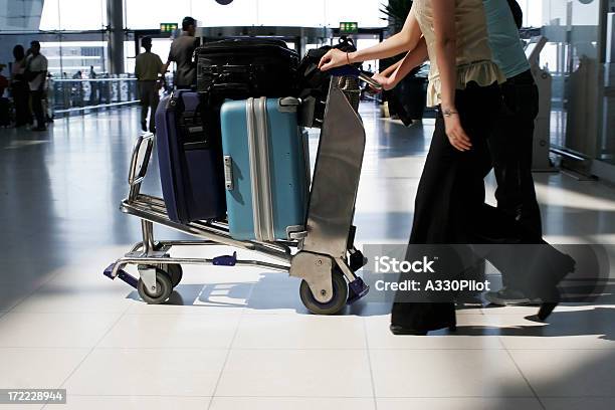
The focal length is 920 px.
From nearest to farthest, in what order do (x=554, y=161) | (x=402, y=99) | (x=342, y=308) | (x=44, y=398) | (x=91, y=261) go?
1. (x=44, y=398)
2. (x=342, y=308)
3. (x=91, y=261)
4. (x=554, y=161)
5. (x=402, y=99)

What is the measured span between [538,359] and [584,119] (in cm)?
560

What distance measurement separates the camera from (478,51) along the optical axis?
2984 mm

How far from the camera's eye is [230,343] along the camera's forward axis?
120 inches

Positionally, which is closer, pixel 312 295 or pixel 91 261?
pixel 312 295

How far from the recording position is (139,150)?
3570 mm

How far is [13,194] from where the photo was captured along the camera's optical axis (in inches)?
265

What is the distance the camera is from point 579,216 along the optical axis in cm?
548

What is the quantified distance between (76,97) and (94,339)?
53.6 feet

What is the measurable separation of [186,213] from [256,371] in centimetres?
84

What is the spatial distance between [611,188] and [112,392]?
5133mm

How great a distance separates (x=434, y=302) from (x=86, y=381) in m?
1.18

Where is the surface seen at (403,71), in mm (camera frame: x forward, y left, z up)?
(3299, -344, 477)

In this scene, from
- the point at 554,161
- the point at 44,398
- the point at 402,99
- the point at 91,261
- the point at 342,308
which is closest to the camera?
the point at 44,398

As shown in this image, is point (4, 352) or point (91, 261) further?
point (91, 261)

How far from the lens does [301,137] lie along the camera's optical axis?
3.34 metres

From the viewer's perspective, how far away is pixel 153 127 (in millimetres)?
3641

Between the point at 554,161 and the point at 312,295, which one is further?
the point at 554,161

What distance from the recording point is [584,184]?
707 cm

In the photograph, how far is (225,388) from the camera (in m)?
2.60

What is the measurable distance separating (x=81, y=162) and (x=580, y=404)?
7273mm

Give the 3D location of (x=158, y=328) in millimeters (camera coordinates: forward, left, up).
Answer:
(3234, 524, -432)

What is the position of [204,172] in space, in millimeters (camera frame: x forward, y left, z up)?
(3357, 376, 119)
